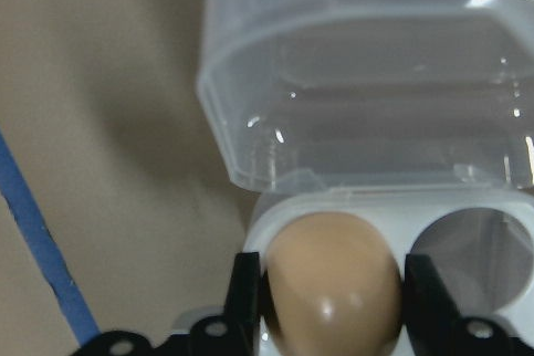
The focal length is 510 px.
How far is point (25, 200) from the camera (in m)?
0.190
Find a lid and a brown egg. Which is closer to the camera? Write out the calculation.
Lid: pixel (405, 27), depth ≈ 18.0 cm
Brown egg: pixel (334, 314), depth ≈ 13.1 cm
Compare the depths: 13.1 < 18.0
Closer to the camera: brown egg
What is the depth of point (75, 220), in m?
0.192
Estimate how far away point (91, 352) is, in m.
0.103
